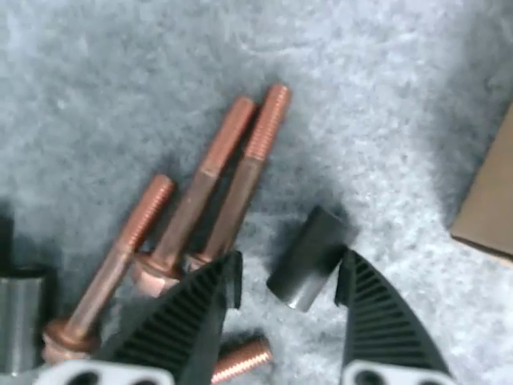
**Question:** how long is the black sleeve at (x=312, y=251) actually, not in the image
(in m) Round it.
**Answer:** About 0.03 meters.

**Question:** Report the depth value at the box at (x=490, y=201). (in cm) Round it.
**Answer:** About 12 centimeters.

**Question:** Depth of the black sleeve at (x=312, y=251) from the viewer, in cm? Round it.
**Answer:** About 12 centimeters.

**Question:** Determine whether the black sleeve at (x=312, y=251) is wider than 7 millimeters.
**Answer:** Yep.

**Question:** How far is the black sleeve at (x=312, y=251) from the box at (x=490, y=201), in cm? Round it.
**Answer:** About 6 centimeters.

